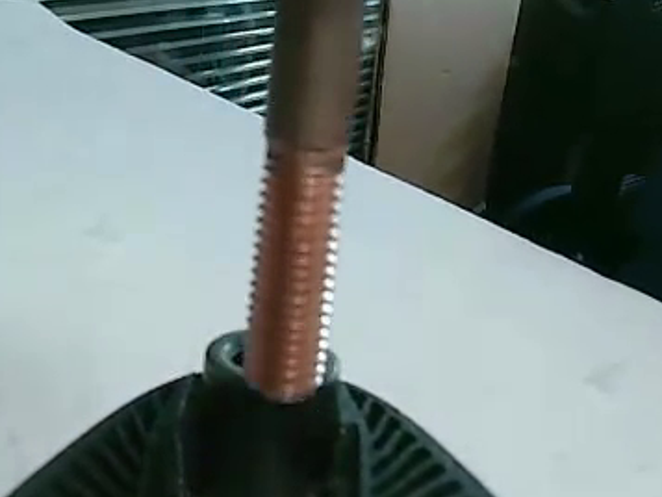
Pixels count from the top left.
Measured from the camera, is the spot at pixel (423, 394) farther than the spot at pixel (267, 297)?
yes
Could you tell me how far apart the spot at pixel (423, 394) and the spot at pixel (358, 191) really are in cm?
I get 19.5 cm.
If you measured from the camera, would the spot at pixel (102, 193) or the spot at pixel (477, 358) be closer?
The nearer one is the spot at pixel (477, 358).
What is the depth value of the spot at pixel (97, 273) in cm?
Around 38.3 cm.
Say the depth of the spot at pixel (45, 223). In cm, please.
Roughly 41.4 cm from the viewpoint.
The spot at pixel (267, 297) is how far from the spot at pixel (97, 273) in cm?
Looks like 28.9 cm.
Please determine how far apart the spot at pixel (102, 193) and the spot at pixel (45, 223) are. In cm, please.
The distance is about 4.8 cm.
